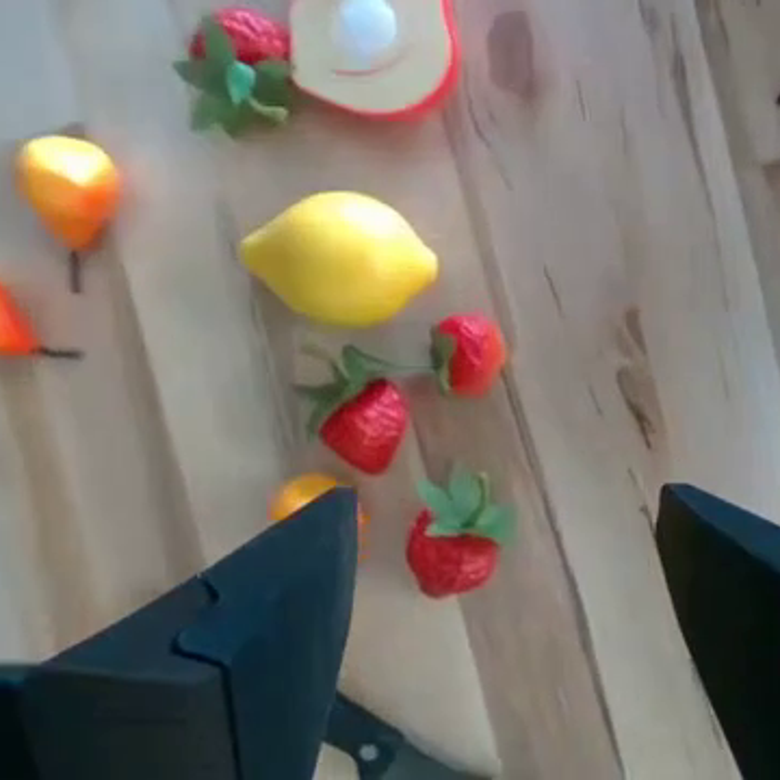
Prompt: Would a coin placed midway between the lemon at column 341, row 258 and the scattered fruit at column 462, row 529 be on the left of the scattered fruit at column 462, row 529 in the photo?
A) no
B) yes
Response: B

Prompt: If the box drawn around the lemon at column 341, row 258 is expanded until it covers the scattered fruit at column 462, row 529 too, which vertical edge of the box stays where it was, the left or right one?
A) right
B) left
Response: B

